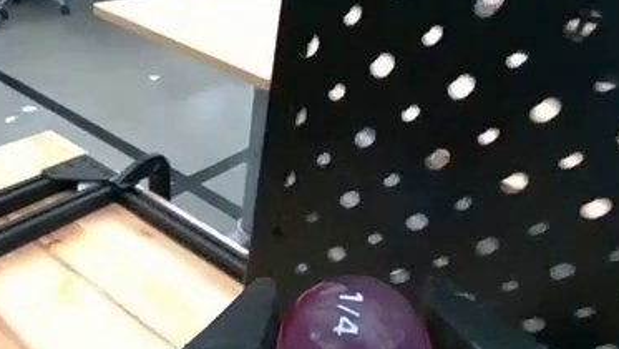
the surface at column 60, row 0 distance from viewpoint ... 351.0 centimeters
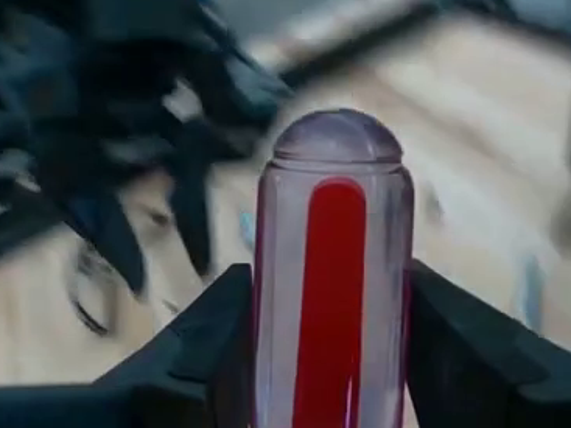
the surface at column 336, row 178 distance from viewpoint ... 8.1 centimeters
